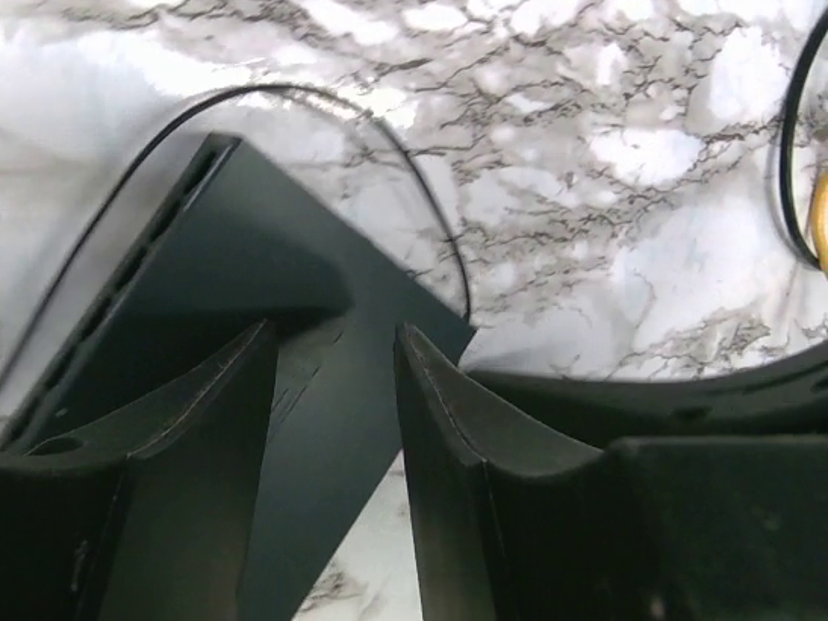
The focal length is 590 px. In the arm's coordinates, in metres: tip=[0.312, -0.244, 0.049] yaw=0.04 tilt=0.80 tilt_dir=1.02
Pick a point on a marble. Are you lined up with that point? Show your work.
Marble: at (577, 59)
Going straight down, the gripper lands at: (307, 329)
Gap right in the picture ≈ 0.124 m
Gap up in the picture ≈ 0.076 m
Picture right, in the arm's axes = (cos(yaw), sin(yaw)) = (cos(0.04), sin(0.04)) = (0.999, 0.040)
Picture up, in the arm's axes = (-sin(yaw), cos(yaw)) = (-0.040, 0.999)
Move = gap right · picture right + gap up · picture up = 0.124 · (0.999, 0.040) + 0.076 · (-0.040, 0.999) = (0.121, 0.081) m
Goal = tip + move = (0.312, -0.244) + (0.121, 0.081) = (0.433, -0.163) m
Distance to move = √(0.121² + 0.081²) = 0.146 m
Lined up (within 0.02 m)? 0.146 ≥ 0.02, so no
